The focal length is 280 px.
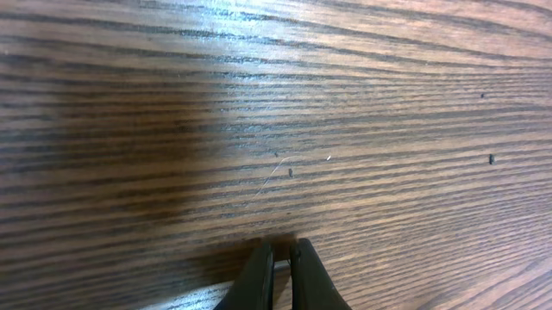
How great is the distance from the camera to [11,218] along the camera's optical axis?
6.9cm

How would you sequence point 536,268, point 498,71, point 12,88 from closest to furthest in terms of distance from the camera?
point 12,88
point 498,71
point 536,268

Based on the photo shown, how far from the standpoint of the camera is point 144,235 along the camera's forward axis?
0.081 metres

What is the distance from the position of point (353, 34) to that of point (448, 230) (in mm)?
98

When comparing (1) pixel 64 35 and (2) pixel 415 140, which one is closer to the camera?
(1) pixel 64 35

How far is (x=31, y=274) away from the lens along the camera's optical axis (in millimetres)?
73

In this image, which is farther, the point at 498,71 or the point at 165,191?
the point at 498,71

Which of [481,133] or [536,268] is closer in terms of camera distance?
[481,133]

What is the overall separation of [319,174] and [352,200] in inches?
0.72

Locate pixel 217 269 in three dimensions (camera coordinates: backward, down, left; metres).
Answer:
(-0.092, 0.038, 0.020)

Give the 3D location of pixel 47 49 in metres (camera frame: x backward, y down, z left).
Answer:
(-0.064, -0.024, 0.053)

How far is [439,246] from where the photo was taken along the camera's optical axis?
0.127m

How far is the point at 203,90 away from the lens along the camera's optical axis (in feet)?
0.253

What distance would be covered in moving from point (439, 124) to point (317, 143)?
0.054 meters

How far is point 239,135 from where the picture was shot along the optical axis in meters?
0.084

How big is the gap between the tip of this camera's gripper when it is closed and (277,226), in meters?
0.010

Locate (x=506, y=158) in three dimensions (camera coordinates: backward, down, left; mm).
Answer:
(-129, 1, -107)

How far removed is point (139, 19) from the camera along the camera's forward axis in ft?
0.224

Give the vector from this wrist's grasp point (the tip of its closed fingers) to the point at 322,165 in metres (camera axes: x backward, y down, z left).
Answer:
(-0.001, -0.030, -0.016)

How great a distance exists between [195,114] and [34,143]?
0.126 feet

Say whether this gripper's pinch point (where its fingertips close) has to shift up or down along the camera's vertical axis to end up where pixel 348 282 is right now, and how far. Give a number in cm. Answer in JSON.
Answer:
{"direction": "down", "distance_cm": 1.8}

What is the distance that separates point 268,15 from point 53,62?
0.055 m

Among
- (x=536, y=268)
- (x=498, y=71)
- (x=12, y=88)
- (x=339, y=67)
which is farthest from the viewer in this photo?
(x=536, y=268)

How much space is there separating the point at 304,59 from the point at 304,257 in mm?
59

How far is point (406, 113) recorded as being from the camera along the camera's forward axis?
0.338 ft

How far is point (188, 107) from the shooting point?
7.7 centimetres

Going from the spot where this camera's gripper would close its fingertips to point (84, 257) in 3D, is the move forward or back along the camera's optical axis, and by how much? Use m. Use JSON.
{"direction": "back", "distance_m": 0.018}
